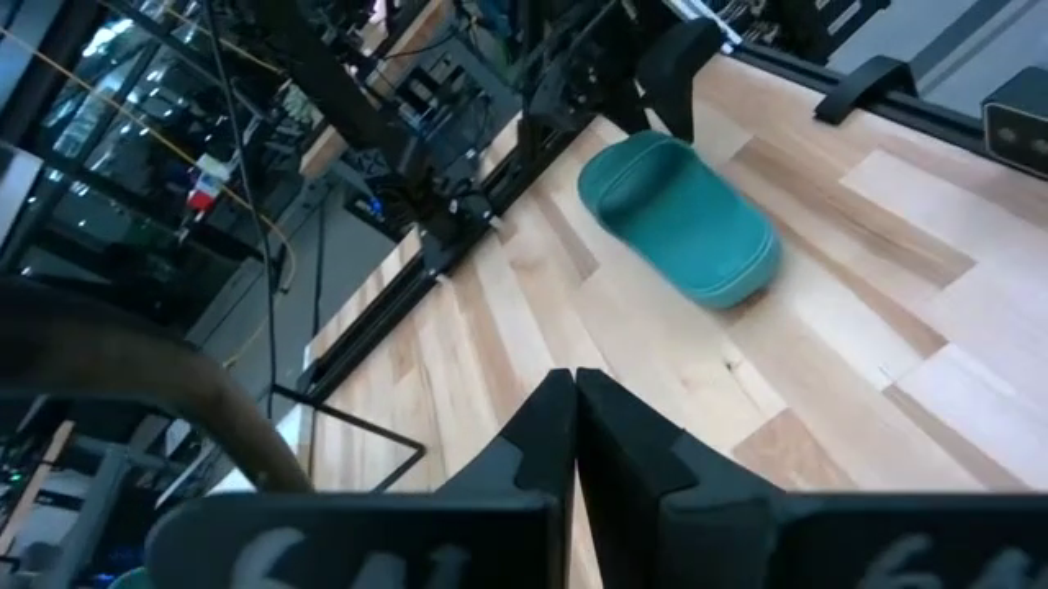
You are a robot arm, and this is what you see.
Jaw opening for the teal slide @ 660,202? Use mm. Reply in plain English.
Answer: 88 mm, roughly.
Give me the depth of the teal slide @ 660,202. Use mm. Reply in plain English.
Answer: The camera is 462 mm from the teal slide @ 660,202.
